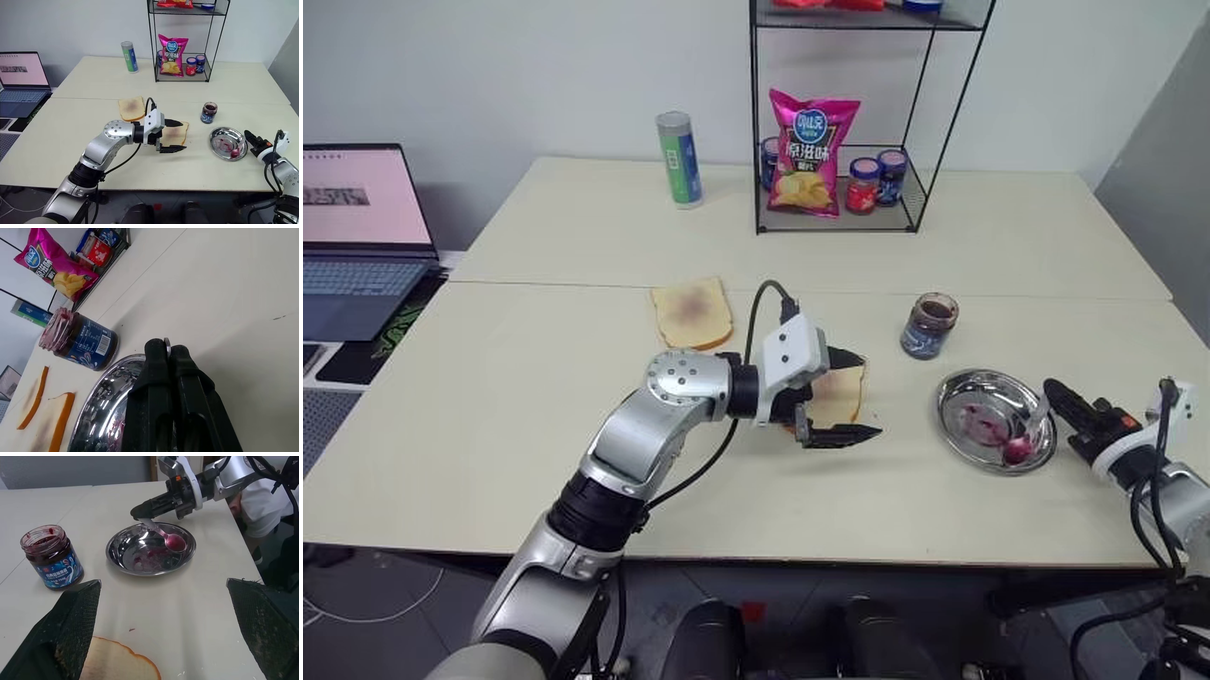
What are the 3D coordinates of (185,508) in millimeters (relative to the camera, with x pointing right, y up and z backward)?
(61, 102, -308)

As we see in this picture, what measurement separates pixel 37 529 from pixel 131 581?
144 millimetres

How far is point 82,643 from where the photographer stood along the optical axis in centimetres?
7.3

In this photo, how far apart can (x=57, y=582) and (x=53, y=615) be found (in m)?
0.21

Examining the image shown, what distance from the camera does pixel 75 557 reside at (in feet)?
0.85

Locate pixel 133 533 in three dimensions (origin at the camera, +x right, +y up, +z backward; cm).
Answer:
(-2.7, 6.3, -32.8)

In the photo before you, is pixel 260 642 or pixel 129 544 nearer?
pixel 260 642

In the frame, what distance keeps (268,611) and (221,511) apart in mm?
377

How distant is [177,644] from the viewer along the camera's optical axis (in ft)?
0.63

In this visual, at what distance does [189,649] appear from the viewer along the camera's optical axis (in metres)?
0.19

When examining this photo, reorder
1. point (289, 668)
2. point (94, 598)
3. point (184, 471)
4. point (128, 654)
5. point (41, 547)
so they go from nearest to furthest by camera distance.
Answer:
point (289, 668) → point (94, 598) → point (128, 654) → point (41, 547) → point (184, 471)

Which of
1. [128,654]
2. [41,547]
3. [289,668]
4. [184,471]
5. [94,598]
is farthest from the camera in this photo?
[184,471]

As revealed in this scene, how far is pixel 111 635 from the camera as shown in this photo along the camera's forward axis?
8.13 inches

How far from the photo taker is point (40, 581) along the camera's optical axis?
283 mm

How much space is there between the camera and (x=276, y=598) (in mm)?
67

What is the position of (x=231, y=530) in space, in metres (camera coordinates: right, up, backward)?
(0.152, 0.071, -0.338)

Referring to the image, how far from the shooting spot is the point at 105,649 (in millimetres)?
182

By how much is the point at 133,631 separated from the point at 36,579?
0.18 metres

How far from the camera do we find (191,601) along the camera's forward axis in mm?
233

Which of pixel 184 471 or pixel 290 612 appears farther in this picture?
pixel 184 471

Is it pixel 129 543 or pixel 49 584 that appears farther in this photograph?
pixel 129 543

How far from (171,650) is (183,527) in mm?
242

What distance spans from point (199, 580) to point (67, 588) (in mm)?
188
